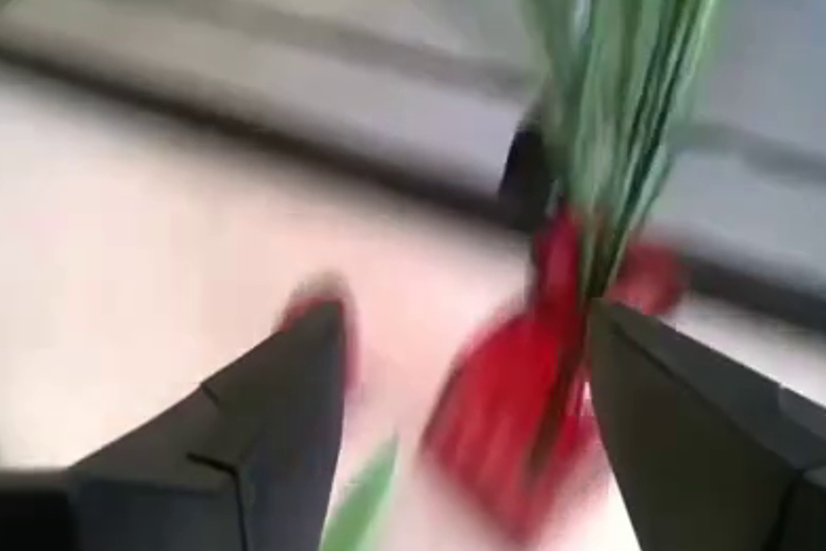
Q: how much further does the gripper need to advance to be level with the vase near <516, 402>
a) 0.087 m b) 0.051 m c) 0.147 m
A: a
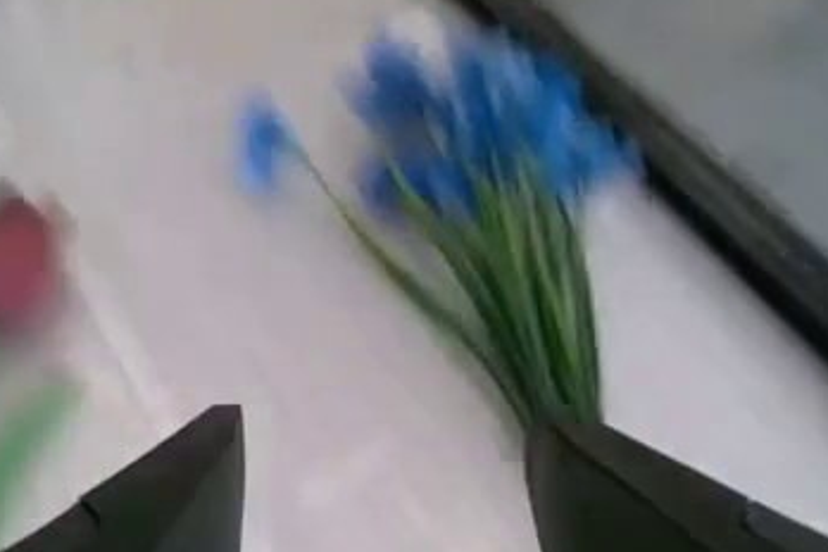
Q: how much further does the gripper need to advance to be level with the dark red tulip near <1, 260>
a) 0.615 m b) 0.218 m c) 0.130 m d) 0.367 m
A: c
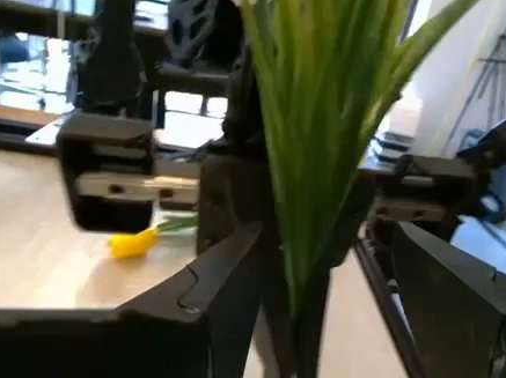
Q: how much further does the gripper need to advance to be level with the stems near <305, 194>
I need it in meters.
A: 0.013 m
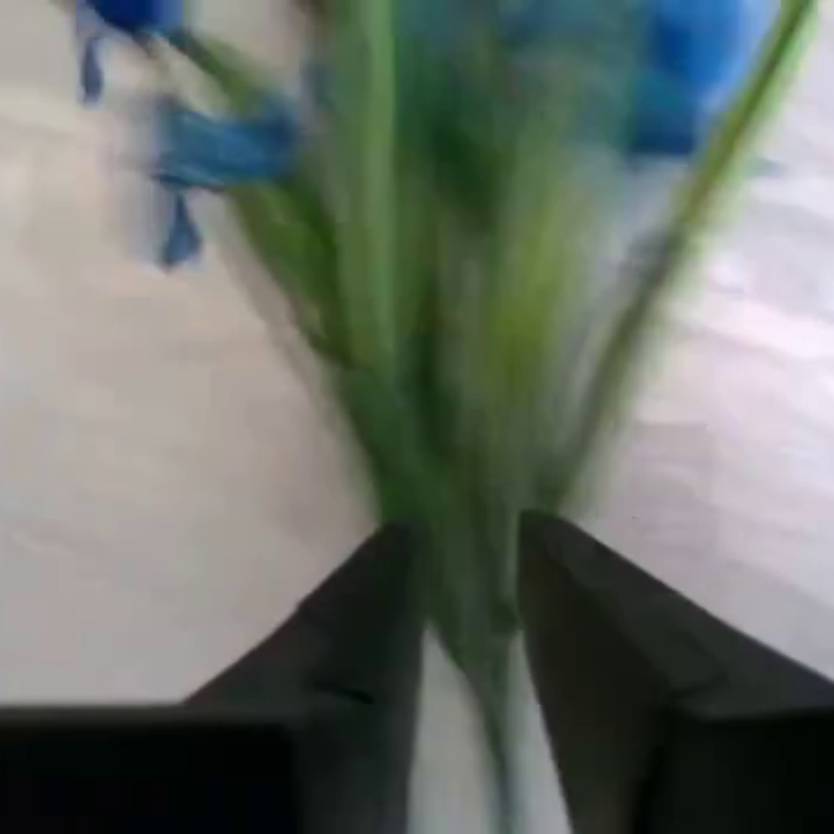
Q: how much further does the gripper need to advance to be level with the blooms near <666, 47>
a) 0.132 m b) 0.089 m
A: b
